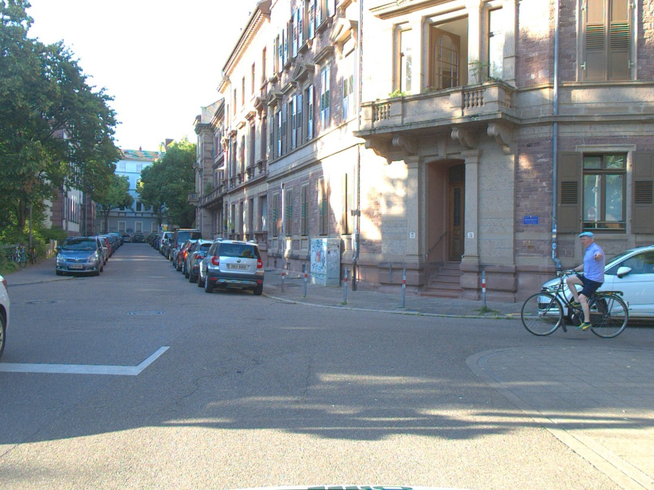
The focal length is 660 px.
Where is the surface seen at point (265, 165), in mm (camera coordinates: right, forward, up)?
(-3355, 35785, 4124)

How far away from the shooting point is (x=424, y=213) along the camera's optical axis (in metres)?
19.9

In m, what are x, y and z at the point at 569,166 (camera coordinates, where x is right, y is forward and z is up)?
(6.28, 17.09, 1.93)

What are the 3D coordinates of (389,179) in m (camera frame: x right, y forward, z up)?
(1.94, 20.59, 1.94)

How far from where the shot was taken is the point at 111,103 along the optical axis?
36.8 metres

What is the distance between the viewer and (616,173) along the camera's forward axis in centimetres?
1773

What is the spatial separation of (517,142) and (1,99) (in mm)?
31694

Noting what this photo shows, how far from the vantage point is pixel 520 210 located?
702 inches

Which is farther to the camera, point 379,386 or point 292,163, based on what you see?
point 292,163

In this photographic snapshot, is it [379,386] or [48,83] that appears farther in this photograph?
[48,83]

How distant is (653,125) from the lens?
662 inches

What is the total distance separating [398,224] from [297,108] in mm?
11213

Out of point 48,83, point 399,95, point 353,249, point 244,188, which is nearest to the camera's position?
point 399,95

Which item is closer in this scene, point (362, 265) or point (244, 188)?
point (362, 265)

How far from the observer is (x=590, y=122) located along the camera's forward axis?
55.3ft

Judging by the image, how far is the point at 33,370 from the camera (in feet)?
22.8

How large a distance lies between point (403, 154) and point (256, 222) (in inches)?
769

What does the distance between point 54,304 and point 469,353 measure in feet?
28.5

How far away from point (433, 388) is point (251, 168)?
3429 cm

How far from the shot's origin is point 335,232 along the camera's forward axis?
75.4 ft

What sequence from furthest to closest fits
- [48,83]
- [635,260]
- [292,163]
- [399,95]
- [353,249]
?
1. [48,83]
2. [292,163]
3. [353,249]
4. [399,95]
5. [635,260]

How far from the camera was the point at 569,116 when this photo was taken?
1715 cm

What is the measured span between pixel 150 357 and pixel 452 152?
548 inches
